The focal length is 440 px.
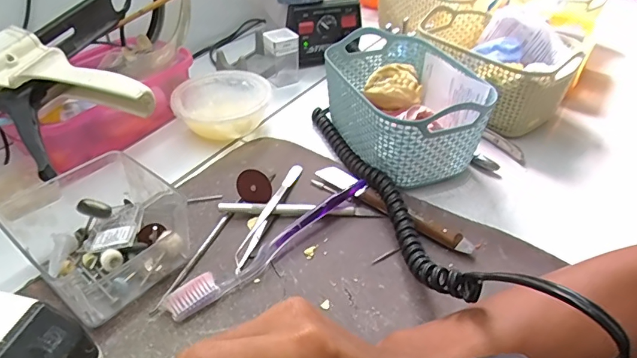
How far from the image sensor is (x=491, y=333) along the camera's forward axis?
0.811 feet

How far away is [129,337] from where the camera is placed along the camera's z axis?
293 mm

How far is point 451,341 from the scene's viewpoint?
0.245m

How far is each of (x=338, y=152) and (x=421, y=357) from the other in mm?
242

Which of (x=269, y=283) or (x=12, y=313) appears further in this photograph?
(x=269, y=283)

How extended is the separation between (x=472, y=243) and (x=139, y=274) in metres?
0.253

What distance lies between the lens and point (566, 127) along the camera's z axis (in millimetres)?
493

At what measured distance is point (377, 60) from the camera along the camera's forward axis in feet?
1.612

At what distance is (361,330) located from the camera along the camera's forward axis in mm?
300

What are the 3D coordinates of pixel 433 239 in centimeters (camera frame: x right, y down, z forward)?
(9.2, 4.8, 35.7)

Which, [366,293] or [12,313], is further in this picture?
[366,293]

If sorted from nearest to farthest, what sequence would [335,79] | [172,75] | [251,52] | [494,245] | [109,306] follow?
1. [109,306]
2. [494,245]
3. [335,79]
4. [172,75]
5. [251,52]

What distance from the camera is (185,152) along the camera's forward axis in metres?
0.455

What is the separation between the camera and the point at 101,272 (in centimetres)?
31.6

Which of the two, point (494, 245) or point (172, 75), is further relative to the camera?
point (172, 75)

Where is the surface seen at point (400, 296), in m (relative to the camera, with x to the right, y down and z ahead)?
(0.060, 0.085, 0.321)

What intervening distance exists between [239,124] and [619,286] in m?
0.353

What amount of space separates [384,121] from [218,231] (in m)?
0.163

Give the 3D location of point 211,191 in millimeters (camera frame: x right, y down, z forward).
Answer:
(-98, 11, 405)

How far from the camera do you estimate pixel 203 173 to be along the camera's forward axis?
1.394 ft

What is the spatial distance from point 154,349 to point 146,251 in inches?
2.86

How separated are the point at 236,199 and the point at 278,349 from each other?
0.225 m

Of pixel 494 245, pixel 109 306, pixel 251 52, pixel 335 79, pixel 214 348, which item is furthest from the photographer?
pixel 251 52
